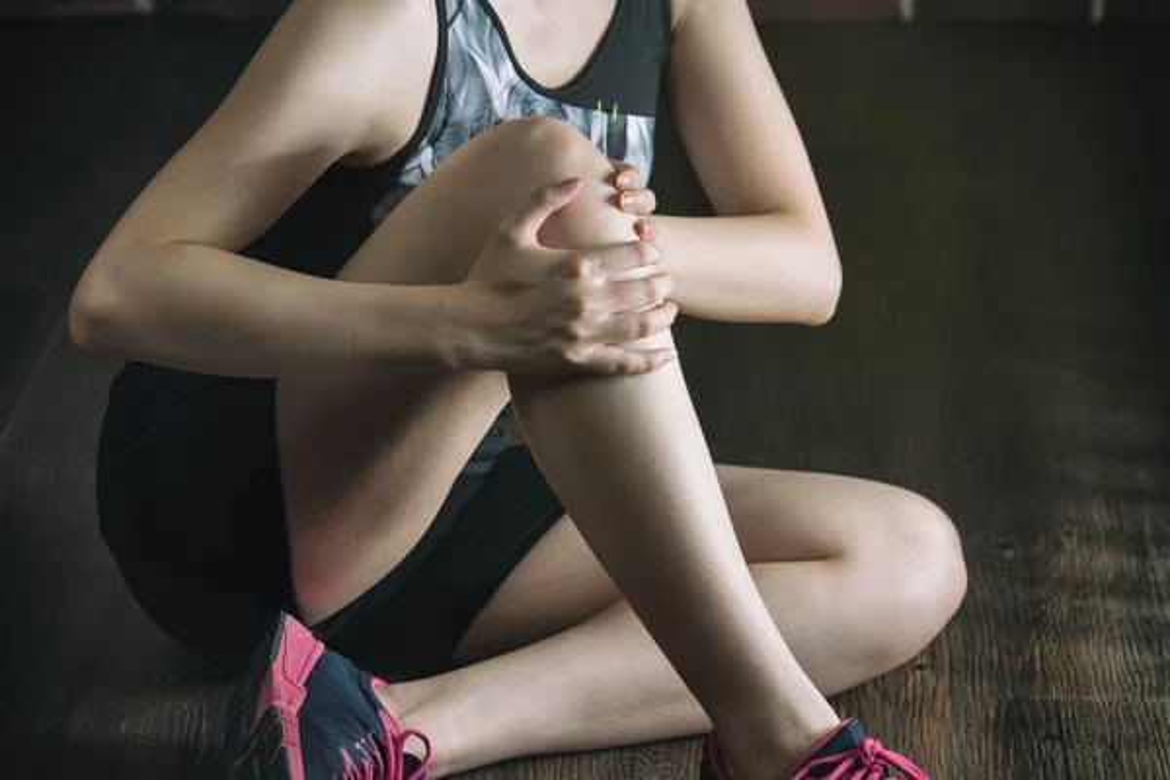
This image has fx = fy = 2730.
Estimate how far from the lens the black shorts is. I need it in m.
1.87 m.
